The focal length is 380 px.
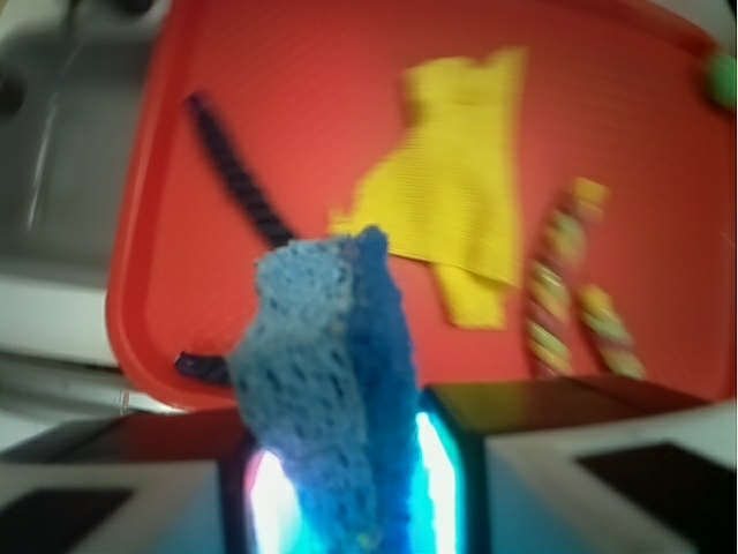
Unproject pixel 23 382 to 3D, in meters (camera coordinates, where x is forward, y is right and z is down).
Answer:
(0.229, -0.213, 0.065)

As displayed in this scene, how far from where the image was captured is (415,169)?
216 mm

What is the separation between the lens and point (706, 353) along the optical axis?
218mm

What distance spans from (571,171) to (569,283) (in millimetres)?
67

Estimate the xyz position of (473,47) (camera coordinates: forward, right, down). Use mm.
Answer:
(223, 75, -142)

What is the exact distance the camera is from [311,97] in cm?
22.5

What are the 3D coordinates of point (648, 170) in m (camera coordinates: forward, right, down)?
(0.221, 0.184, -0.069)

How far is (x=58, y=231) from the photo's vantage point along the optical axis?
235 millimetres

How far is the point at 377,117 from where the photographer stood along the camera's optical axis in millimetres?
224

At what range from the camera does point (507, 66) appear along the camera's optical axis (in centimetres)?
22.1

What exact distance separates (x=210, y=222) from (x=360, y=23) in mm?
151

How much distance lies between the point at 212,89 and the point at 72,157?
10.5 cm

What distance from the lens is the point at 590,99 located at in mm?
222

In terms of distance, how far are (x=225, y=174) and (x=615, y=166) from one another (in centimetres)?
23.3

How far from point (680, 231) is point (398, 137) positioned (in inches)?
7.28

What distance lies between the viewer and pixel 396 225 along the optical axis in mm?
217

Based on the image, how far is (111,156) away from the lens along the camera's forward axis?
0.235 meters

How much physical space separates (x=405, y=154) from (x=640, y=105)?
15.5 centimetres
